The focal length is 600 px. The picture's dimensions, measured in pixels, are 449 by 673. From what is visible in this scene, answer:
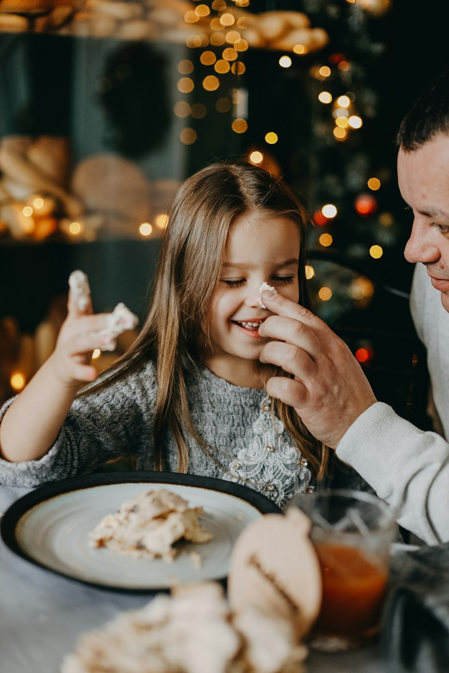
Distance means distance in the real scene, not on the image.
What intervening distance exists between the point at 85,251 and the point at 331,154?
1.53 metres

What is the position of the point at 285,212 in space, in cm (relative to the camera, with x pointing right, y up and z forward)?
(13, 27, 131)

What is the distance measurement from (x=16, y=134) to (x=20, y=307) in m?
0.71

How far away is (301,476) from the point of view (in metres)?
1.32

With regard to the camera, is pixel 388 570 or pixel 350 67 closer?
pixel 388 570

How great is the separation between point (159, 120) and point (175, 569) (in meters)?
2.51

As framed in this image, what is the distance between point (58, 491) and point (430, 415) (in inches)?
50.2

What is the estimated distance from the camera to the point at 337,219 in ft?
10.8

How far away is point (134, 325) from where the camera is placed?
30.5 inches

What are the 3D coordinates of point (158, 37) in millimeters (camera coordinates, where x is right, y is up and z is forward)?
(-300, 1366, 2734)

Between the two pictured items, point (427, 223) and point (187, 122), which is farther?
point (187, 122)

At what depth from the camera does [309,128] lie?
3.33 meters

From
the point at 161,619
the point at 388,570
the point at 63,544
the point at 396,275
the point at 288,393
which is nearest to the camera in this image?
the point at 161,619

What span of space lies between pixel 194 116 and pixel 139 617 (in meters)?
2.77

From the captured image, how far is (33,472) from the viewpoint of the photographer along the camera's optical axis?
932mm

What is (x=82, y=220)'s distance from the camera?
2658mm

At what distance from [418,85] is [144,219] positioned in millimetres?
1671

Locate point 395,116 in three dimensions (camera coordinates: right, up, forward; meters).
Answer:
(0.91, 1.17, 3.20)

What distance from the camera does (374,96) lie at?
10.2 feet

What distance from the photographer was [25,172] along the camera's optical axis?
2.42 metres

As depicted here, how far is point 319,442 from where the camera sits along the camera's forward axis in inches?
54.3

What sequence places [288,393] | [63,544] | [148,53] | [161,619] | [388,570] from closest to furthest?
1. [161,619]
2. [388,570]
3. [63,544]
4. [288,393]
5. [148,53]
